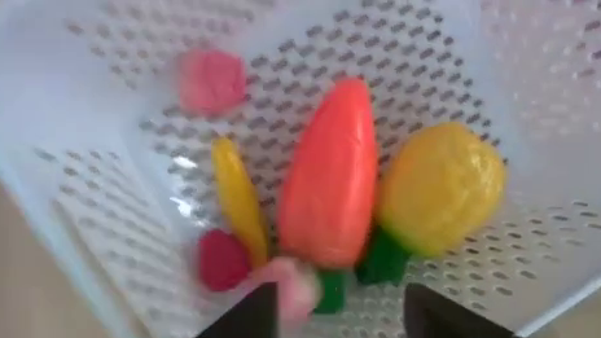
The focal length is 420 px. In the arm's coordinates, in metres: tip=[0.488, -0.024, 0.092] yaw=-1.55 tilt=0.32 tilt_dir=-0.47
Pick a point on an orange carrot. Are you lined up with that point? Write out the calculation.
Orange carrot: at (328, 179)
Going straight down, the gripper lands at: (316, 263)
Offset right in the picture ≈ 0.004 m
Offset up in the picture ≈ 0.033 m
Picture right, in the arm's axes = (cos(yaw), sin(yaw)) = (cos(-1.55), sin(-1.55)) = (0.021, -1.000)
Picture up, in the arm's axes = (-sin(yaw), cos(yaw)) = (1.000, 0.021)
Move = offset right × picture right + offset up × picture up = 0.004 × (0.021, -1.000) + 0.033 × (1.000, 0.021) = (0.033, -0.003) m
Goal = tip + move = (0.488, -0.024) + (0.033, -0.003) = (0.521, -0.027) m
Length of the move = √(0.033² + (-0.003)²) = 0.033 m
Lined up (within 0.02 m)? 0.033 ≥ 0.02, so no
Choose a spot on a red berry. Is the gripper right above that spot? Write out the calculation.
Red berry: at (222, 257)
Going straight down, the gripper lands at: (316, 263)
Offset right in the picture ≈ -0.038 m
Offset up in the picture ≈ 0.002 m
Picture right, in the arm's axes = (cos(yaw), sin(yaw)) = (cos(-1.55), sin(-1.55)) = (0.021, -1.000)
Picture up, in the arm's axes = (-sin(yaw), cos(yaw)) = (1.000, 0.021)
Move = offset right × picture right + offset up × picture up = -0.038 × (0.021, -1.000) + 0.002 × (1.000, 0.021) = (0.001, 0.038) m
Goal = tip + move = (0.488, -0.024) + (0.001, 0.038) = (0.489, 0.014) m
Length of the move = √(0.001² + 0.038²) = 0.038 m
Lined up (within 0.02 m)? 0.038 ≥ 0.02, so no
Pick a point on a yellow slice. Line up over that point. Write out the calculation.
Yellow slice: at (240, 198)
Going straight down, the gripper lands at: (316, 263)
Offset right in the picture ≈ -0.030 m
Offset up in the picture ≈ 0.026 m
Picture right, in the arm's axes = (cos(yaw), sin(yaw)) = (cos(-1.55), sin(-1.55)) = (0.021, -1.000)
Picture up, in the arm's axes = (-sin(yaw), cos(yaw)) = (1.000, 0.021)
Move = offset right × picture right + offset up × picture up = -0.030 × (0.021, -1.000) + 0.026 × (1.000, 0.021) = (0.025, 0.031) m
Goal = tip + move = (0.488, -0.024) + (0.025, 0.031) = (0.513, 0.007) m
Length of the move = √(0.025² + 0.031²) = 0.040 m
Already lined up (within 0.02 m)? 0.040 ≥ 0.02, so no
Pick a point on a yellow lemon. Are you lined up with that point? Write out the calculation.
Yellow lemon: at (442, 189)
Going straight down, the gripper lands at: (316, 263)
Offset right in the picture ≈ 0.048 m
Offset up in the picture ≈ 0.030 m
Picture right, in the arm's axes = (cos(yaw), sin(yaw)) = (cos(-1.55), sin(-1.55)) = (0.021, -1.000)
Picture up, in the arm's axes = (-sin(yaw), cos(yaw)) = (1.000, 0.021)
Move = offset right × picture right + offset up × picture up = 0.048 × (0.021, -1.000) + 0.030 × (1.000, 0.021) = (0.031, -0.047) m
Goal = tip + move = (0.488, -0.024) + (0.031, -0.047) = (0.519, -0.071) m
Length of the move = √(0.031² + (-0.047)²) = 0.056 m
Lined up (within 0.02 m)? 0.056 ≥ 0.02, so no
